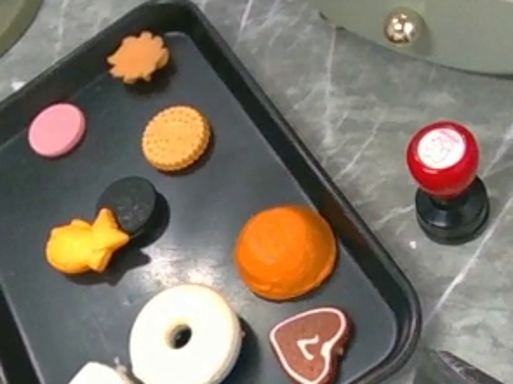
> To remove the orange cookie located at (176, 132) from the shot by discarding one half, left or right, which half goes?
Left
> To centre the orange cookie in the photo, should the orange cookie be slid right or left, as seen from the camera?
Right
